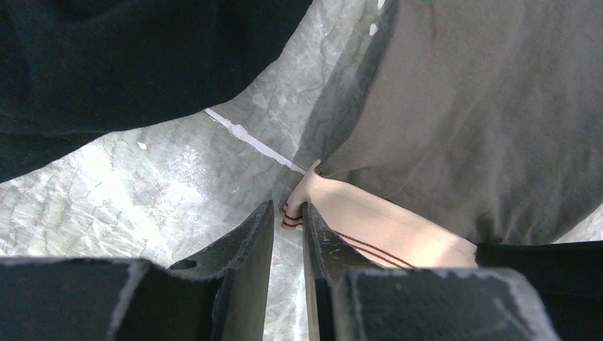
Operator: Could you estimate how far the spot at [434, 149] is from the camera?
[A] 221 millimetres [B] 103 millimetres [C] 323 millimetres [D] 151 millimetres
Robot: D
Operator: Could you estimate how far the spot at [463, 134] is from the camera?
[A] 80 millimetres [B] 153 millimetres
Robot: B
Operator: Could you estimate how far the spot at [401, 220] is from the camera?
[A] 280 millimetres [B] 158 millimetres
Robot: B
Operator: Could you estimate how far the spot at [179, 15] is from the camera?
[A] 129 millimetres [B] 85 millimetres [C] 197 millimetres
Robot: B
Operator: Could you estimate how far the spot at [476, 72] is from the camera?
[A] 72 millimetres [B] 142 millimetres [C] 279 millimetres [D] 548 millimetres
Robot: B
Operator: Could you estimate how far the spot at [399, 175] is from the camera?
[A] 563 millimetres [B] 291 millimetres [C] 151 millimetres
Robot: C
